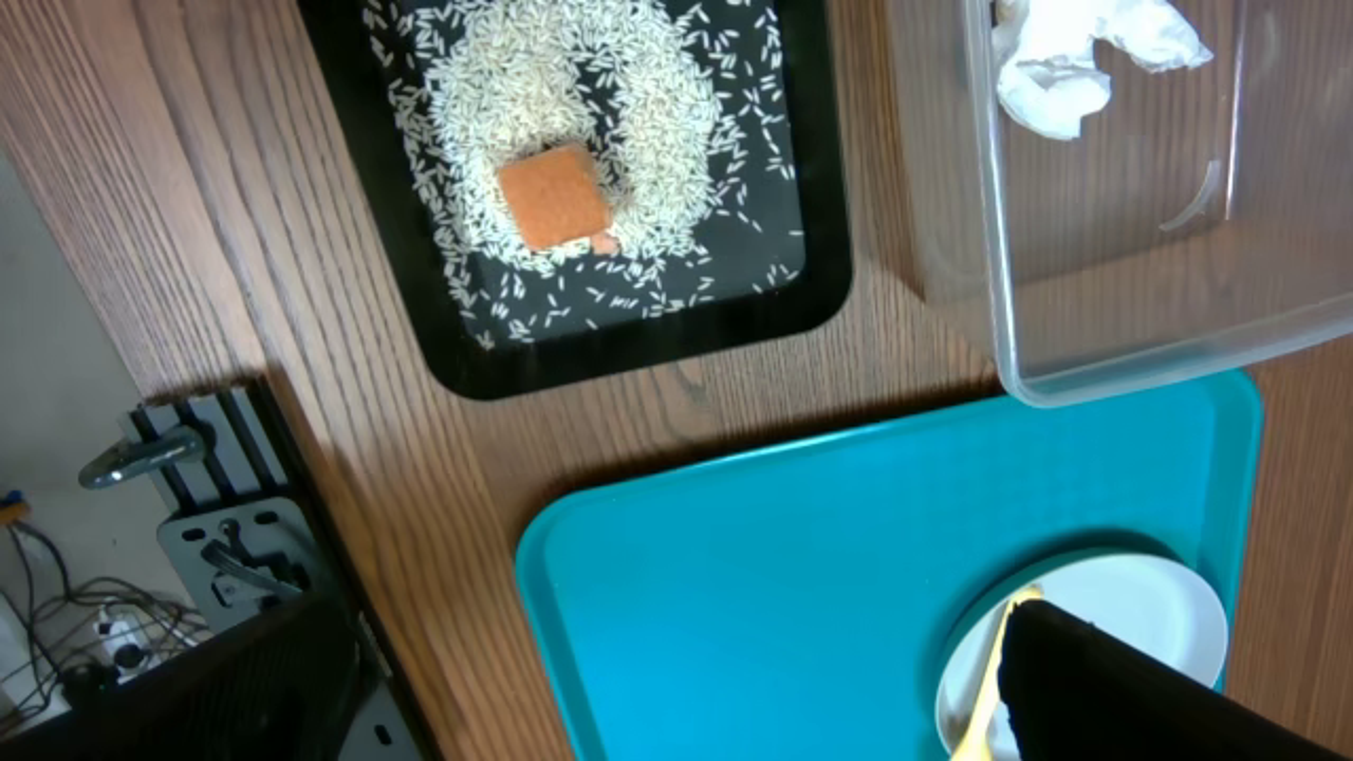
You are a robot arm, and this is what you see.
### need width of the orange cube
About 3.7 cm across.

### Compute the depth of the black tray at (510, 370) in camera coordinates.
About 32.5 cm.

